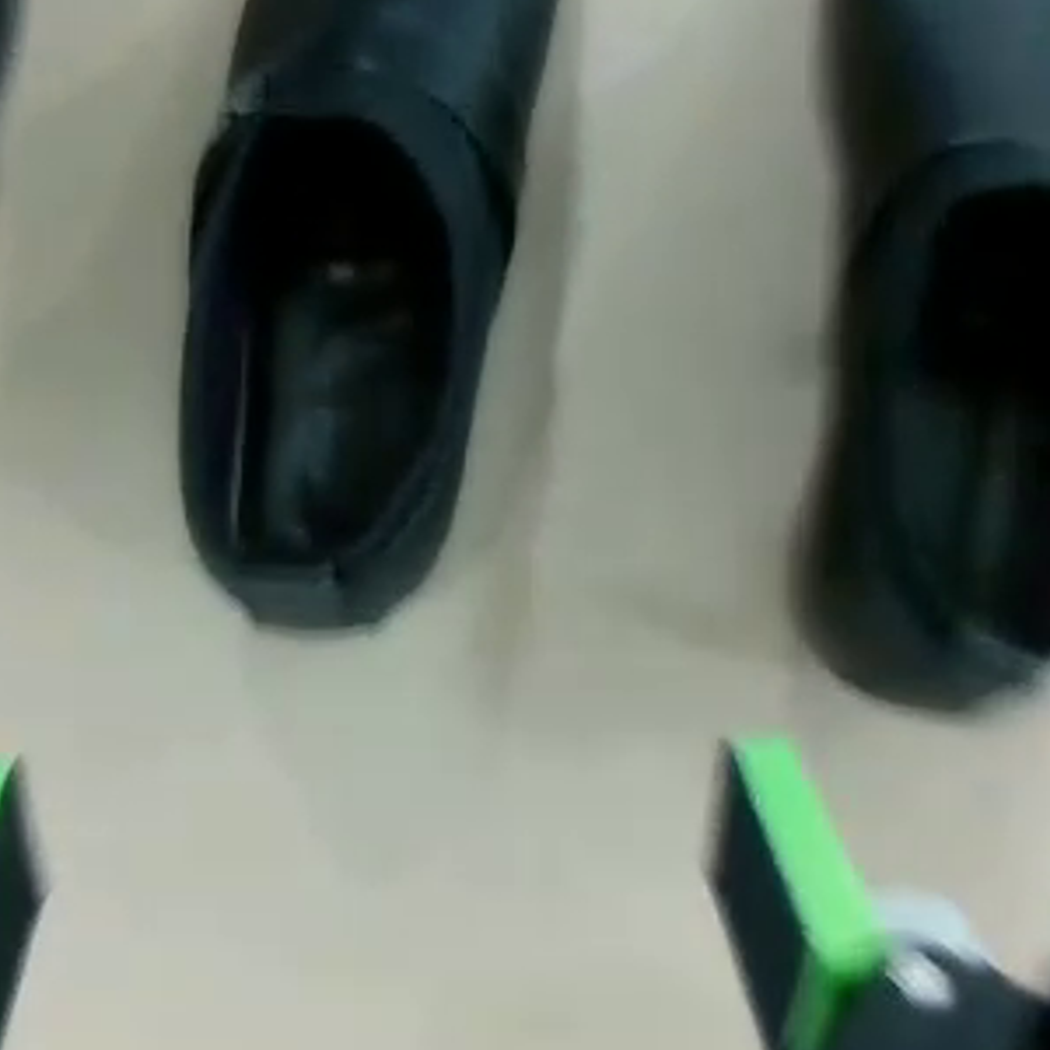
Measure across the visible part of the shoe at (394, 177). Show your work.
Real span ≈ 7.3 cm
Edges: (211, 145), (517, 200)
Span in the image = √((517 - 211)² + (200 - 145)²) = 311 px
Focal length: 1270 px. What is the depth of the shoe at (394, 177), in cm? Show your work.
Depth = focal length × real span / span in the image = 1270 × 7.3 / 311 = 29.8 cm
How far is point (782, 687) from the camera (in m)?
0.344
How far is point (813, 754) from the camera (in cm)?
34.1
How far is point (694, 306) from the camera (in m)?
0.353
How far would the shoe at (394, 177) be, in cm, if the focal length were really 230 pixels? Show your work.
Depth = focal length × real span / span in the image = 230 × 7.3 / 311 = 5.4 cm
